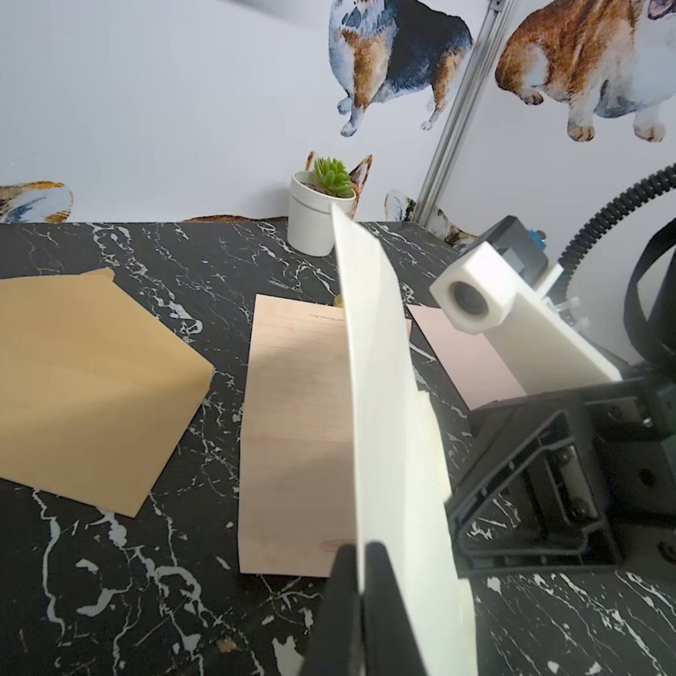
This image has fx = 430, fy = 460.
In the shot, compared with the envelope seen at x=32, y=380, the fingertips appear lower.
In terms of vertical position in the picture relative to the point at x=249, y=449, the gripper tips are further down.
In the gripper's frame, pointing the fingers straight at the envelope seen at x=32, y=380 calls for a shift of 9.2 inches left and 3.2 inches down.
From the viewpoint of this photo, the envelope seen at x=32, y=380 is 11.8 inches away.
